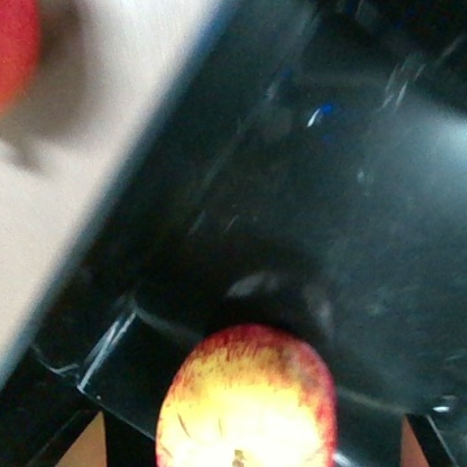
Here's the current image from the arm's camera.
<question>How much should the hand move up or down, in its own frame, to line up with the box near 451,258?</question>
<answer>5.4 cm up</answer>
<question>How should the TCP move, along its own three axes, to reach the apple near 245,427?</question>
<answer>0.3 cm to the left / 0.1 cm up / 0.8 cm forward</answer>
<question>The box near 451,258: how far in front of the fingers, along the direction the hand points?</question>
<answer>Roughly 5.6 cm</answer>
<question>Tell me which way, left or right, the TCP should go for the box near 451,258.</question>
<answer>Right</answer>
